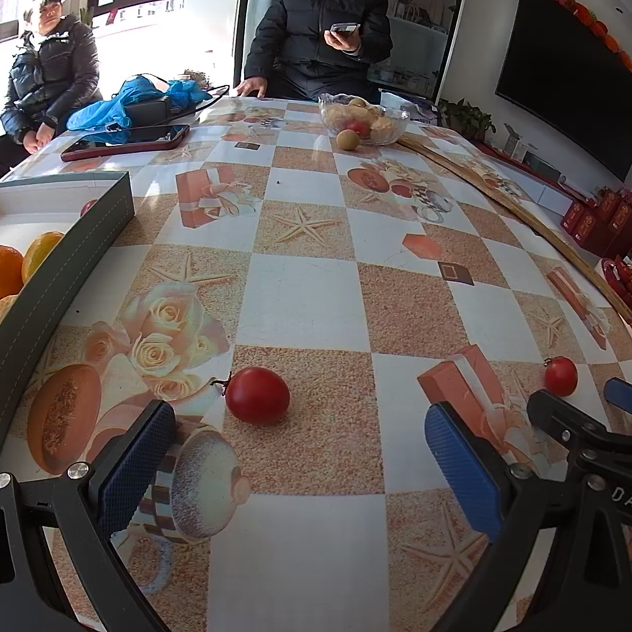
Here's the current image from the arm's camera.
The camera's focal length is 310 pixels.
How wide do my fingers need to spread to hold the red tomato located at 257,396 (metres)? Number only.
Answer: 0.023
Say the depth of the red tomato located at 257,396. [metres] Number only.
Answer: 0.107
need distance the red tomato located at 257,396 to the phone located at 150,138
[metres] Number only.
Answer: 0.340
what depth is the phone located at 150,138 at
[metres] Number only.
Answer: 0.292
